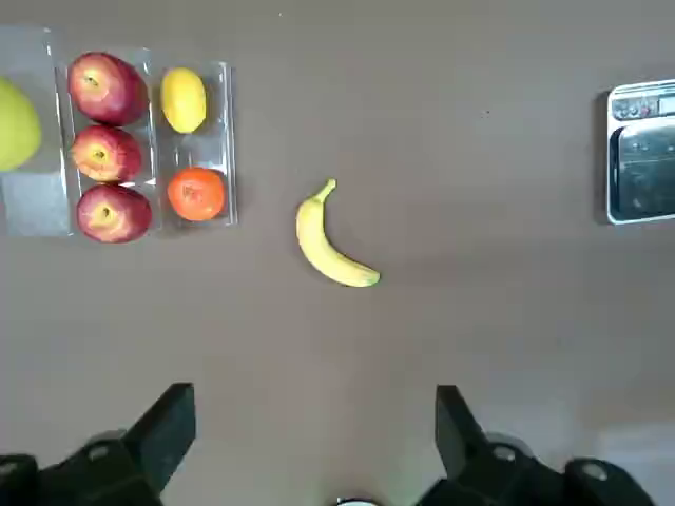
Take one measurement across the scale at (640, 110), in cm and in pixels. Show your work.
Physical size ≈ 20.3 cm
Edge pixels: (640, 83), (640, 221)
Apparent size = 221 − 83 = 138 px
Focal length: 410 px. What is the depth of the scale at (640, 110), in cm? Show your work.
Depth = focal length × physical size / apparent size = 410 × 20.3 / 138 = 60.3 cm
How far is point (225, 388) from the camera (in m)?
0.69
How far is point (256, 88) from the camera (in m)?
0.60
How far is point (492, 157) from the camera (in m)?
0.63
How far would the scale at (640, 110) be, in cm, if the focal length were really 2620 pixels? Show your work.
Depth = focal length × physical size / apparent size = 2620 × 20.3 / 138 = 385.4 cm
